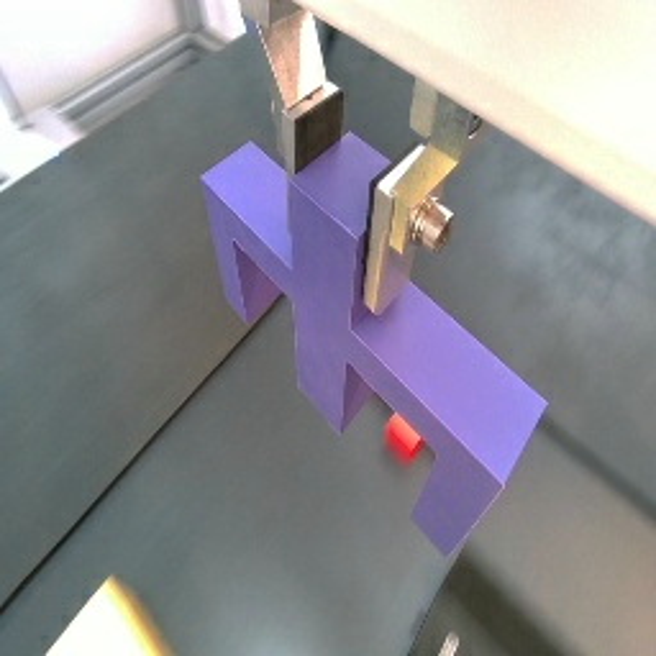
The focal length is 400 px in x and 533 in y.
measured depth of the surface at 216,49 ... 76.6cm
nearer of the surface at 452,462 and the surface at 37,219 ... the surface at 452,462
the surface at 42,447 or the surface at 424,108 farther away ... the surface at 42,447
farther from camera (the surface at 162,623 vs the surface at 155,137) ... the surface at 155,137
